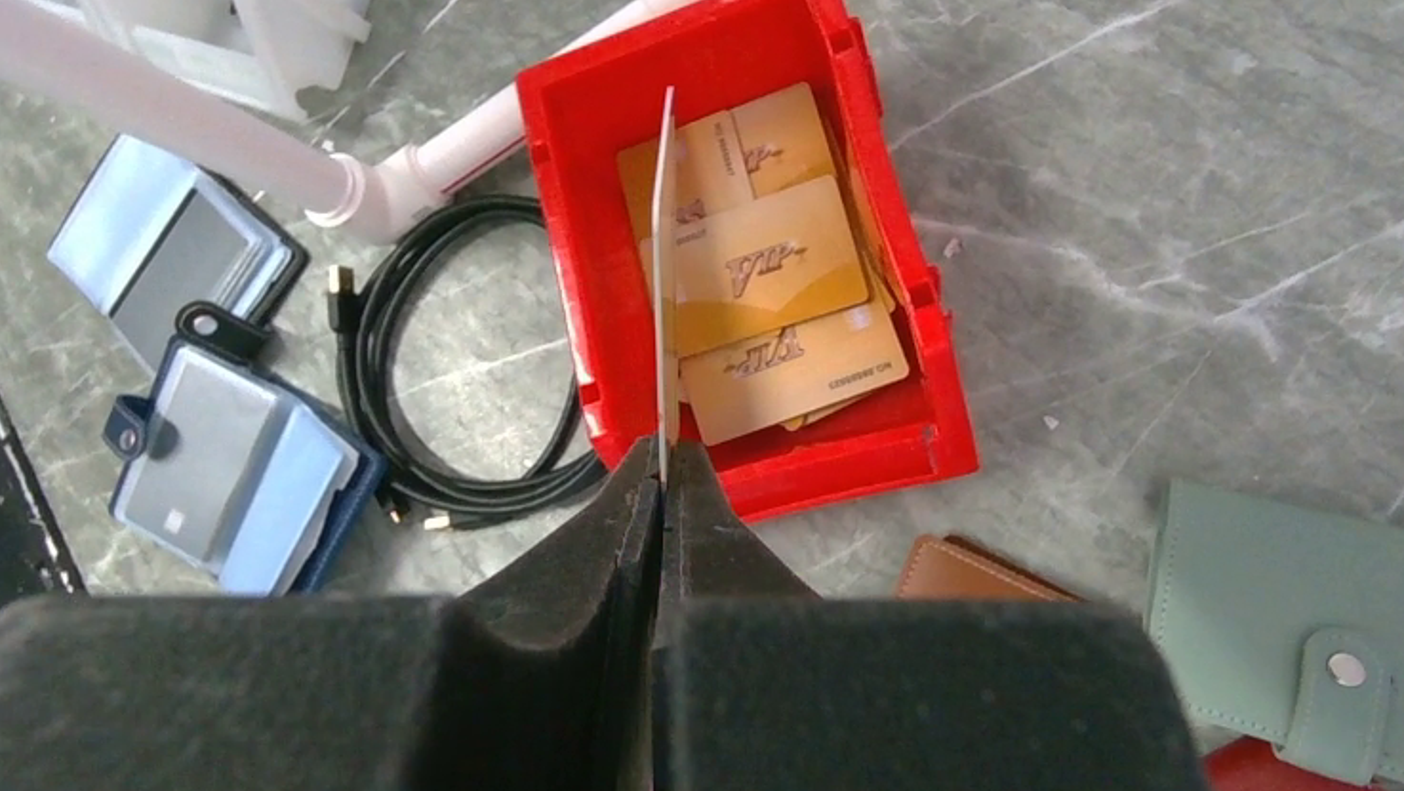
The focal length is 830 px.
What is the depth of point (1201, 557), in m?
0.27
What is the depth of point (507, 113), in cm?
36.3
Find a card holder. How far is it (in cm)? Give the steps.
Position in the image: (1317, 610)
Endpoints: (1304, 767), (1357, 519)
Size in the image = √((1357 - 1304)² + (767 - 519)²) = 254 px
Physical size ≈ 8.0 cm
Distance from the camera = focal length × physical size / size in the image = 830 × 8.0 / 254 = 26.1 cm
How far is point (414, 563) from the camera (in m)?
0.38
